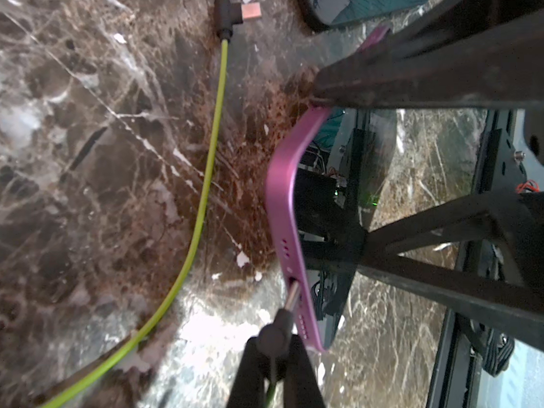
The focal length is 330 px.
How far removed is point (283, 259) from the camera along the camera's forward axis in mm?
91

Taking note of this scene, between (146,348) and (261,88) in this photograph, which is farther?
(261,88)

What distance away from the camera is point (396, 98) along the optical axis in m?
0.083

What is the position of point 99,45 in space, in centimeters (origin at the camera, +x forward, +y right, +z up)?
(11.0, -6.1, 5.2)

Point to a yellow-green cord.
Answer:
(215,125)

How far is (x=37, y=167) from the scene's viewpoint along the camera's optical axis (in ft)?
0.324

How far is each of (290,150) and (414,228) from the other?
0.306ft

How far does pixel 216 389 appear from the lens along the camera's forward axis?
0.427ft

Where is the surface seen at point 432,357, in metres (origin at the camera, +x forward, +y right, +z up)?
(0.223, 0.104, -0.091)

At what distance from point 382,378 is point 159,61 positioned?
0.187 meters

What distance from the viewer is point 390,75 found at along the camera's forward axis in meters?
0.082

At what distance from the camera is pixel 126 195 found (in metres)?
0.114

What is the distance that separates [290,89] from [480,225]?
106mm

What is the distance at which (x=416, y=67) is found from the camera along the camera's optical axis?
0.079 metres

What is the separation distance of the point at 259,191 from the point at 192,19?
7.5 cm

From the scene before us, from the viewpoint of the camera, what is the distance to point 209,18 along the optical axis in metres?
0.137

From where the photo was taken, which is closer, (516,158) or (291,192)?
(291,192)

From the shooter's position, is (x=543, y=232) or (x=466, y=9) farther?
(x=543, y=232)
